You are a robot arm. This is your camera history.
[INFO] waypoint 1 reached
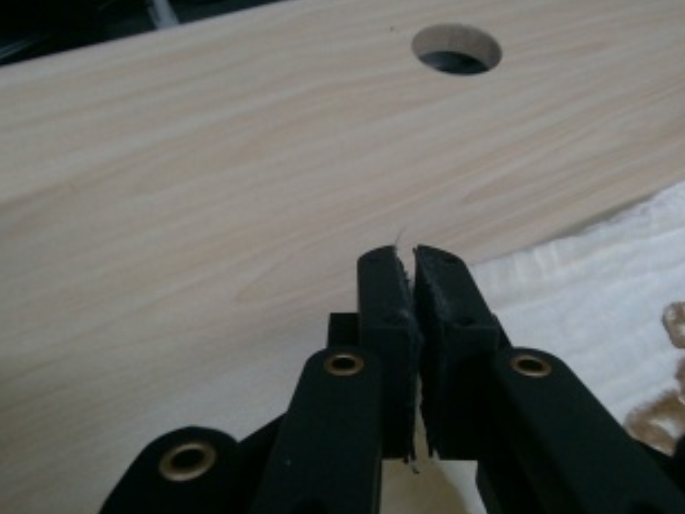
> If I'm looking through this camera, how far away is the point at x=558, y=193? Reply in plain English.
Roughly 0.206 meters from the viewpoint.
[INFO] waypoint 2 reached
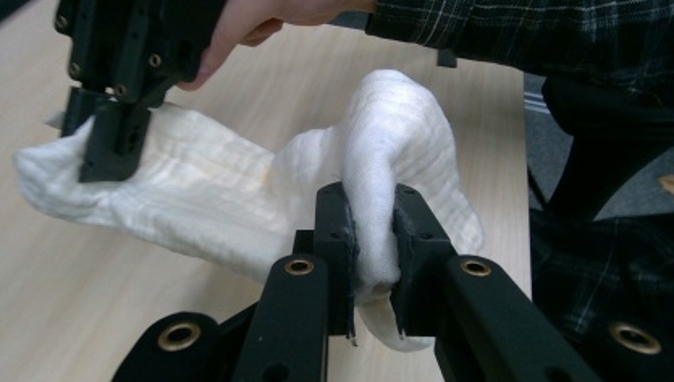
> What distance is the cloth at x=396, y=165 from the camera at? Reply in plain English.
0.117 meters or so.
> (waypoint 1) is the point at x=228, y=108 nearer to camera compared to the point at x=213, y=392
No.
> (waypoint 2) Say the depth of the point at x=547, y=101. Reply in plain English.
The point at x=547, y=101 sits about 0.376 meters away.
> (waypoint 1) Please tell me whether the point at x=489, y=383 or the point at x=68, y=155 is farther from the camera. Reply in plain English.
The point at x=68, y=155 is the farther one.
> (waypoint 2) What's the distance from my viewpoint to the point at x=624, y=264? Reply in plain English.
0.297 meters or so.
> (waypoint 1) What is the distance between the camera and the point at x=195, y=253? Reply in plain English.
Approximately 0.189 meters.
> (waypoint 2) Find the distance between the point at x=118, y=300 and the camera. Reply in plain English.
About 0.240 meters.
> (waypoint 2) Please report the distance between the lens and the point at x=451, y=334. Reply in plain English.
I'd say 0.072 meters.
